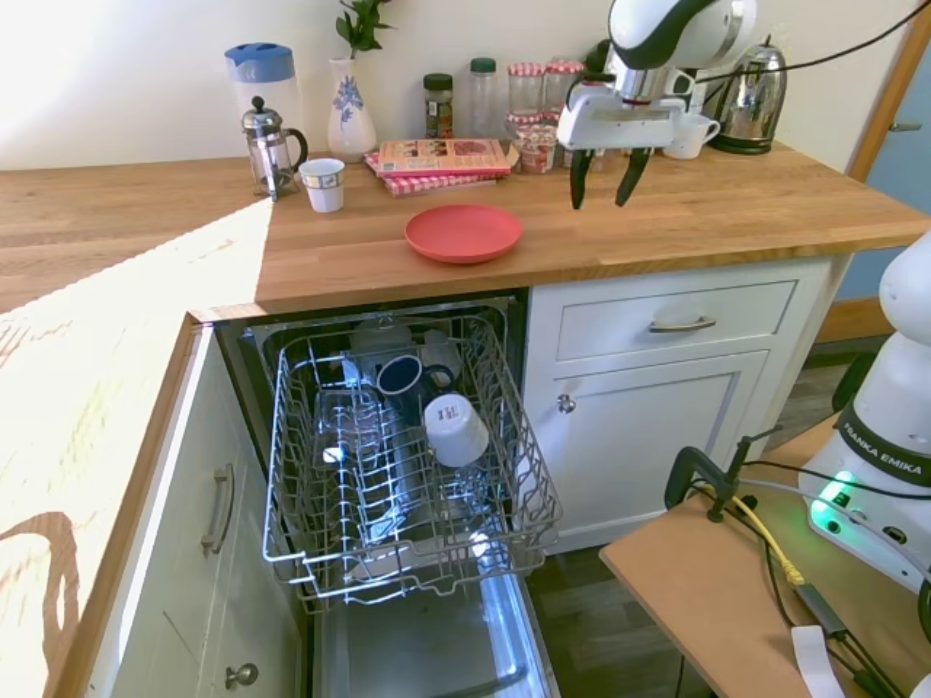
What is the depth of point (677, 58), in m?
0.643
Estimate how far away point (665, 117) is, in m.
0.834
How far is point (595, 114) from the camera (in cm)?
78.3
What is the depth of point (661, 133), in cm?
84.5
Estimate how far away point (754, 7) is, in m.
0.650
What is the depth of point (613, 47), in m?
0.654
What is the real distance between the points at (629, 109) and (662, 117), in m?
0.065
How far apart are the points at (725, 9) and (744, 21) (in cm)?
3.4
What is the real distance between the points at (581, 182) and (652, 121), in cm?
12.8
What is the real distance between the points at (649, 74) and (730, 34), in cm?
11.6
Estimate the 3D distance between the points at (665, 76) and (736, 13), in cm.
12.8
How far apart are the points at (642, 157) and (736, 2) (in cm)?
25.3
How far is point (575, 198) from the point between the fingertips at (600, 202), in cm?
5.1
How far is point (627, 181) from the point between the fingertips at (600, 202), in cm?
5.2
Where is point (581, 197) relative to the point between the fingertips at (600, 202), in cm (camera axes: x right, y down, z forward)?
-3.7, 0.1, -3.8
